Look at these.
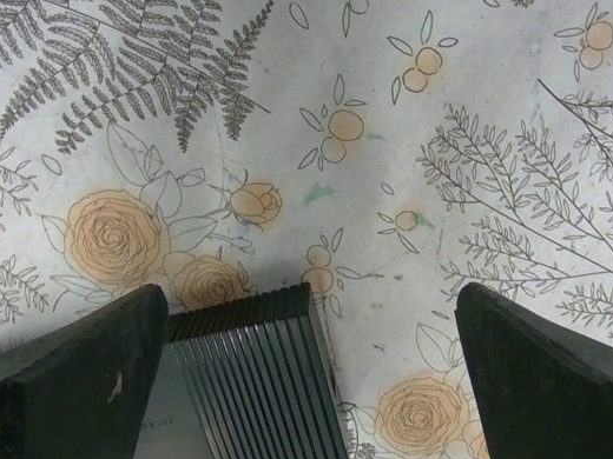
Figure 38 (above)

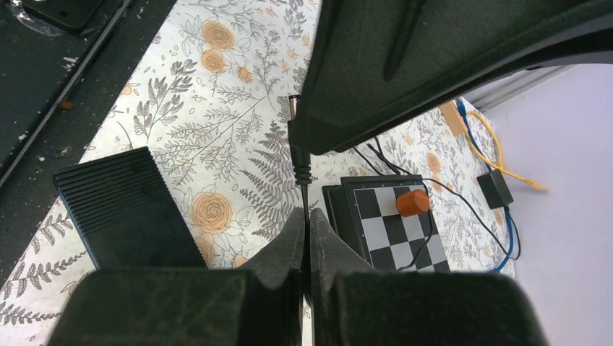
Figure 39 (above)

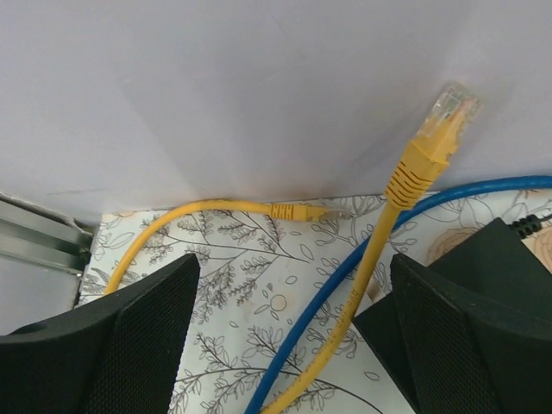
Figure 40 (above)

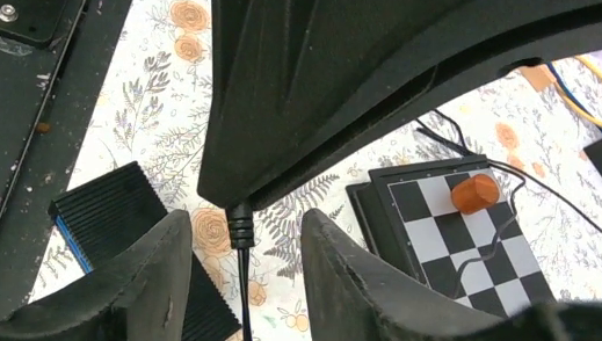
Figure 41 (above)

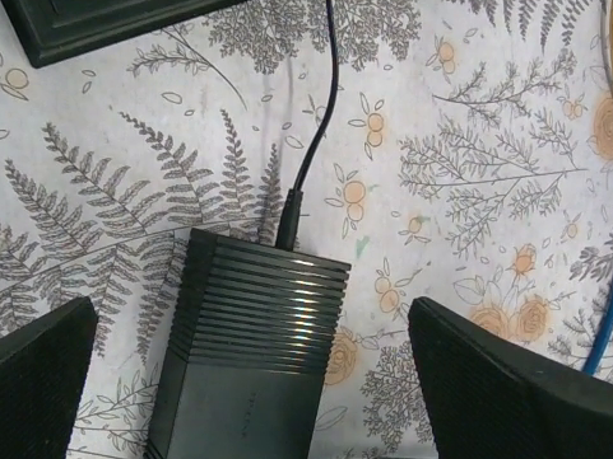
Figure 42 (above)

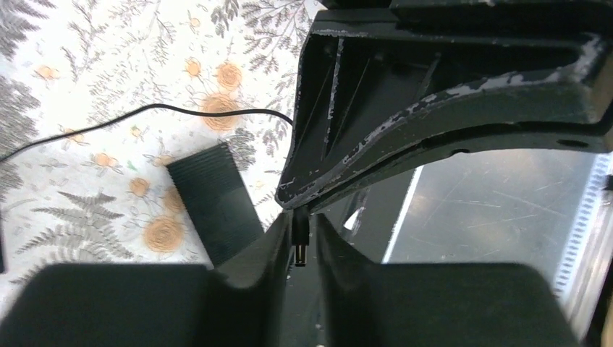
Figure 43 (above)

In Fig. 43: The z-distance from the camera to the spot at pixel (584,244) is 545 millimetres.
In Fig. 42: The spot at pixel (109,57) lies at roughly 207 millimetres from the camera.
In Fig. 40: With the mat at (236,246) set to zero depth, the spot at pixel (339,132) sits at -74 millimetres.
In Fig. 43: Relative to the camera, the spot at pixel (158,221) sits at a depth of 335 millimetres.
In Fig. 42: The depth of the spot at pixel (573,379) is 93 millimetres.
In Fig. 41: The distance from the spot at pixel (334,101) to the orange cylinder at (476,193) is 382 millimetres.
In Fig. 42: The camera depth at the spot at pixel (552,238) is 353 millimetres.
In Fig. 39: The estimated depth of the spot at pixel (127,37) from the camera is 308 millimetres.
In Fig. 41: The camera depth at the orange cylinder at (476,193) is 459 millimetres.
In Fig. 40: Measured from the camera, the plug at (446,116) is 110 millimetres away.
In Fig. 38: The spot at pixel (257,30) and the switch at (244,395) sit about 130 millimetres from each other.
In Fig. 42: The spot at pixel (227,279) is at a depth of 210 millimetres.
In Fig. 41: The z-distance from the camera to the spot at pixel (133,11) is 440 millimetres.
